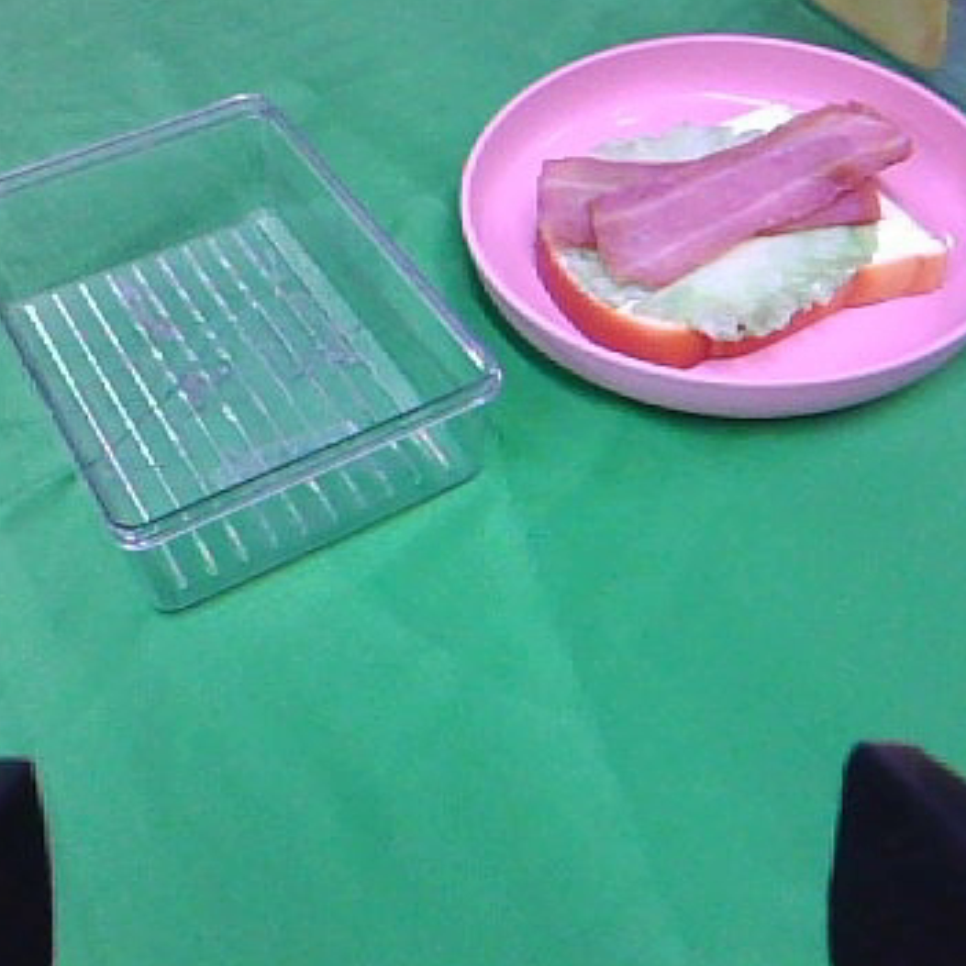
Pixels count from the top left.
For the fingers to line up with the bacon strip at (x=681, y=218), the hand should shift 9.8 cm to the right.
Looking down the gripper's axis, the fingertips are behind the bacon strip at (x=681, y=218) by 40.5 cm.
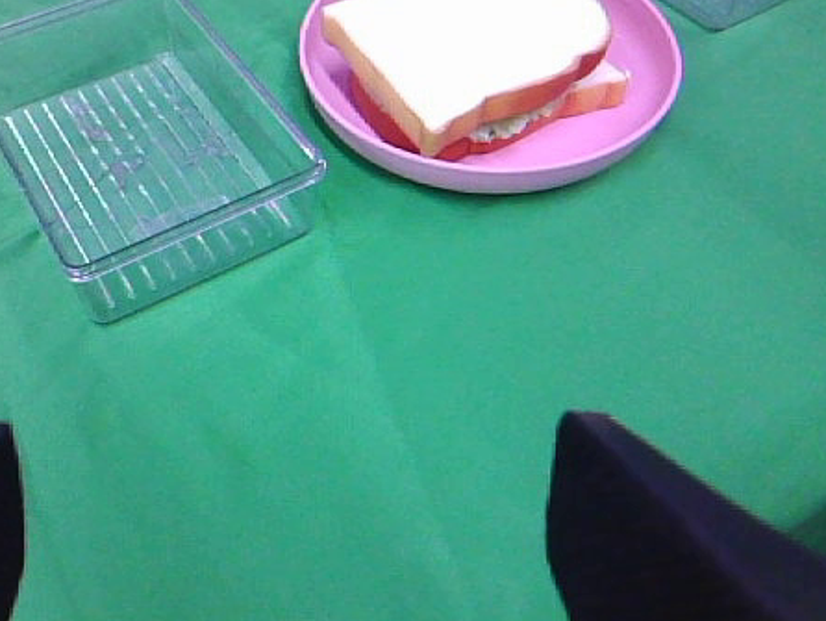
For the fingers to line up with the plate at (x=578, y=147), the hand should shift 16.7 cm to the right.
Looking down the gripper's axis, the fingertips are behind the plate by 37.8 cm.
